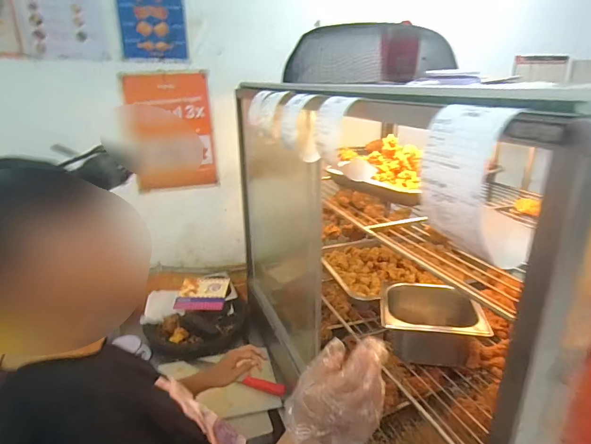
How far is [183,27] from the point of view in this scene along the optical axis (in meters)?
1.206

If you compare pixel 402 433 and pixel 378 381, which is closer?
pixel 378 381

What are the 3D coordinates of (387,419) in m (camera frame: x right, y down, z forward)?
(0.196, 0.419, 0.806)

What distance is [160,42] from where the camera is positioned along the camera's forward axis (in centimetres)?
120.0

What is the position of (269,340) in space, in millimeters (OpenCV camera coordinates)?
(-84, 385, 1232)

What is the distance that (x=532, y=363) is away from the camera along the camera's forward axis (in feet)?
1.095

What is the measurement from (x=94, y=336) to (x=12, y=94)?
0.900m

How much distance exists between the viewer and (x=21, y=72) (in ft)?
4.137

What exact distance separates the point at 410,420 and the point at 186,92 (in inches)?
45.26

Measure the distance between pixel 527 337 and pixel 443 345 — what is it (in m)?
0.379

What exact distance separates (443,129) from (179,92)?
1.108 m

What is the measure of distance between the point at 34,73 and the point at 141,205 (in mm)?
590

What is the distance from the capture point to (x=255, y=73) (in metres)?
1.348

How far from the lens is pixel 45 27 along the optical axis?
43.34 inches

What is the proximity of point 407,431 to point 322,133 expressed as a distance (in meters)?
0.640

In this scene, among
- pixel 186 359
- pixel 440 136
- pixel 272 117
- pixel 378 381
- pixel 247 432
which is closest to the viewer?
pixel 440 136

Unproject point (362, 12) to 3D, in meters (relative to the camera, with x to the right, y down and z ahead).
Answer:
(0.278, -0.865, 1.571)

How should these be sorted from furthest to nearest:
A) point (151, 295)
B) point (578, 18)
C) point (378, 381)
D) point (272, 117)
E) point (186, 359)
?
point (578, 18) → point (151, 295) → point (186, 359) → point (272, 117) → point (378, 381)

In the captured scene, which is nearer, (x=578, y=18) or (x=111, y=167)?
(x=111, y=167)

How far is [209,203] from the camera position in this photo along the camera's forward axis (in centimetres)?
139.6

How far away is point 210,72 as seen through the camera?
1.264 metres

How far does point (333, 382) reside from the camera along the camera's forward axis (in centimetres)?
44.5

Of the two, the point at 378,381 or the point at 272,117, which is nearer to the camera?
the point at 378,381
